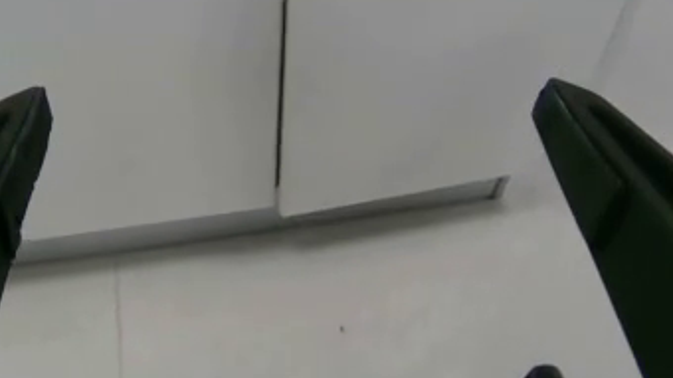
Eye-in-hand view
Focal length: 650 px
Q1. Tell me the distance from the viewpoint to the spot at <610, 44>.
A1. About 756 millimetres.

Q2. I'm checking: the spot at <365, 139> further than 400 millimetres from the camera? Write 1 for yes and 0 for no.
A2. 1

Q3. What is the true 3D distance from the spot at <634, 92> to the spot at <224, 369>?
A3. About 906 millimetres.

